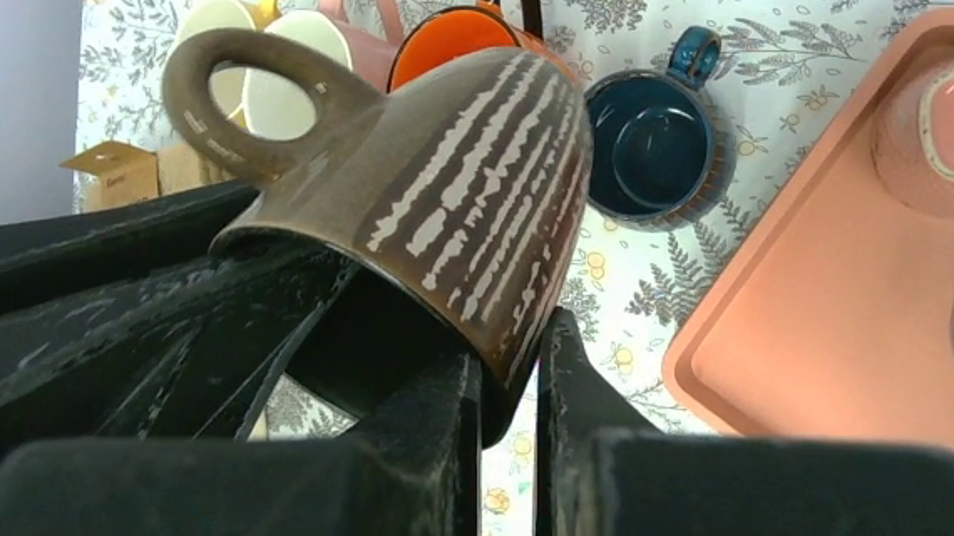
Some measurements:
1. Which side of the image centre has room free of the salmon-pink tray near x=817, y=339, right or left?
Left
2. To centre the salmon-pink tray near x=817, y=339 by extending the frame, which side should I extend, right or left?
Right
